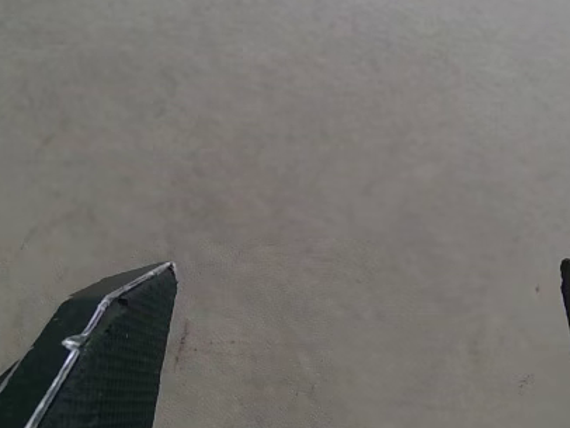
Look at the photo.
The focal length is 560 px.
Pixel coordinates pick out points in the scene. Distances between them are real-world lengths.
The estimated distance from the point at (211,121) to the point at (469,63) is 8.5 centimeters.
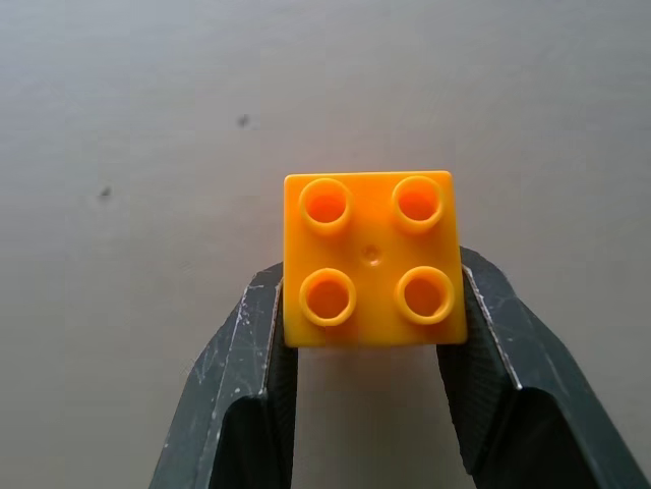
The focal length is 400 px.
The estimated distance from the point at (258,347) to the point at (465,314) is 3.8 centimeters.
